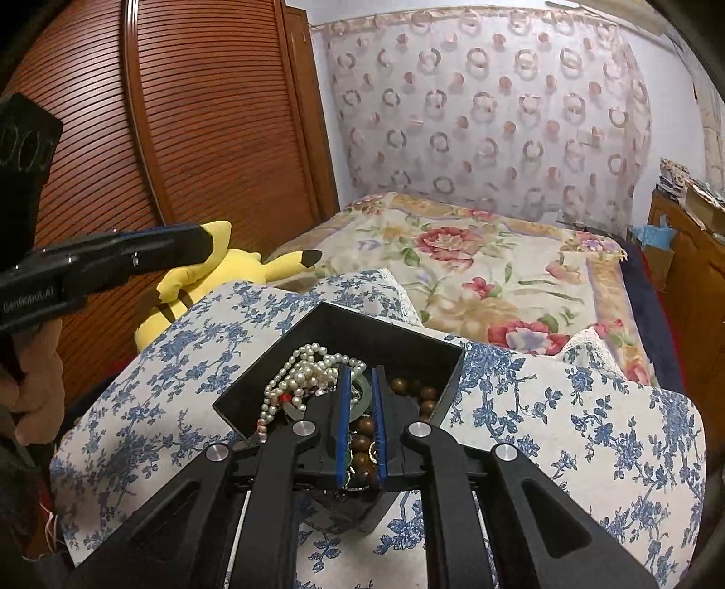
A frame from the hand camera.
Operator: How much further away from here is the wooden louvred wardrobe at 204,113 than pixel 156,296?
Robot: 16.1 cm.
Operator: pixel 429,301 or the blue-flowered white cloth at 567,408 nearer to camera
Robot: The blue-flowered white cloth at 567,408.
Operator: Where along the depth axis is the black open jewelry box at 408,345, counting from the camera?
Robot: 20.0 cm.
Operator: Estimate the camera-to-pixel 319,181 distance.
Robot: 130.7 cm.
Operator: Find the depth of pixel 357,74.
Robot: 153.2 cm.
